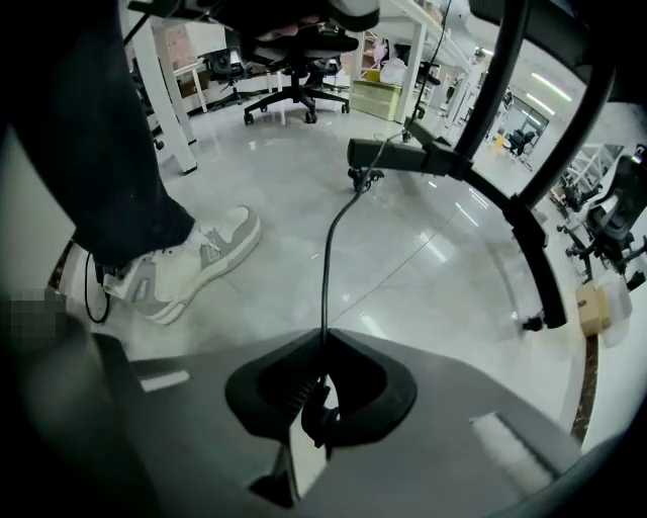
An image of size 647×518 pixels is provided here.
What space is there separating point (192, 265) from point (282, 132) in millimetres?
631

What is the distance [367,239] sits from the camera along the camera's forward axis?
0.26 meters

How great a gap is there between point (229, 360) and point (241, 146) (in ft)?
2.07

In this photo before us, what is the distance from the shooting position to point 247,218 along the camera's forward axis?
0.22 m

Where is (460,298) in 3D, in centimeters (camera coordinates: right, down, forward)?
(23.5, 7.7, 20.9)

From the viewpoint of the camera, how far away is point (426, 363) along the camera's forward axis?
6.04 inches

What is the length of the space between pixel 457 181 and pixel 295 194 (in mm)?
594

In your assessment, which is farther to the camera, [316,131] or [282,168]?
[316,131]

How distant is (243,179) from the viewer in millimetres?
331

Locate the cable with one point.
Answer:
[326,273]

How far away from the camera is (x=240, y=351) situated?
0.521 ft

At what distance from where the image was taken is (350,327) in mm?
189

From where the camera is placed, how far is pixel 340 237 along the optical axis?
0.26 metres

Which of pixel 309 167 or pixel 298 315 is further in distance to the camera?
pixel 309 167

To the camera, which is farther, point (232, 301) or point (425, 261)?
point (425, 261)

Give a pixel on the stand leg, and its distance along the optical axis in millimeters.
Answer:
[404, 154], 244 millimeters

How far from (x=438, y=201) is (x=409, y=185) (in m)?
0.09

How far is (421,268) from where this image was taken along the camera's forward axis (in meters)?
0.24

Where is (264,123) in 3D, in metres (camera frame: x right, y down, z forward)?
(-0.302, -0.643, 0.578)
